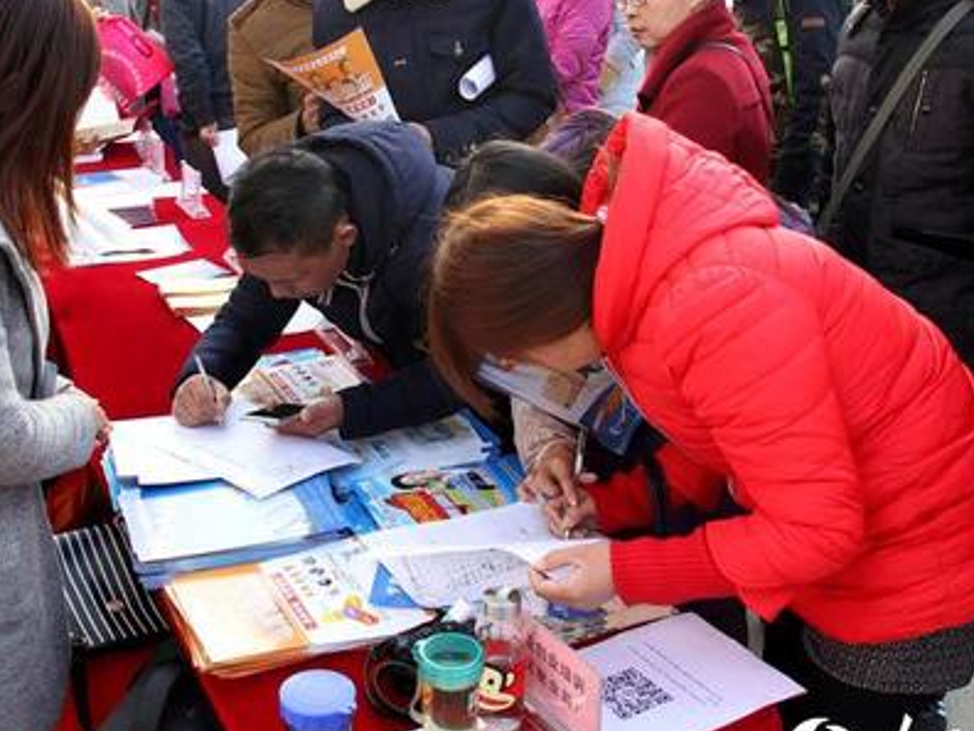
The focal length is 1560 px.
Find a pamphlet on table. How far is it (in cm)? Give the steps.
Position in the image: (284, 609)
Edges: (173, 623), (426, 611)
Size in pixels = sqrt((426 - 173)^2 + (623 - 611)^2) = 253 px
Physical size: about 32.1 cm
Depth = focal length * physical size / size in pixels = 1560 * 32.1 / 253 = 197.9 cm
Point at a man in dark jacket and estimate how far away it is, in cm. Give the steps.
Position in the image: (333, 264)
Edges: (289, 431), (370, 124)
Size in pixels = sqrt((370 - 289)^2 + (431 - 124)^2) = 318 px
Physical size: about 49.4 cm
Depth = focal length * physical size / size in pixels = 1560 * 49.4 / 318 = 242.3 cm
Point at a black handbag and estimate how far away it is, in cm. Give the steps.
Position in the image: (104, 589)
Edges: (79, 530), (126, 643)
Size in pixels = sqrt((126 - 79)^2 + (643 - 530)^2) = 122 px
Physical size: about 17.4 cm
Depth = focal length * physical size / size in pixels = 1560 * 17.4 / 122 = 222.5 cm
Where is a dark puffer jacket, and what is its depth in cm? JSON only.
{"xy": [945, 148], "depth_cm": 279.4}
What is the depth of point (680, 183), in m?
1.73
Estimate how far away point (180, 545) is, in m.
2.10
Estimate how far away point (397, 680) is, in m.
1.86
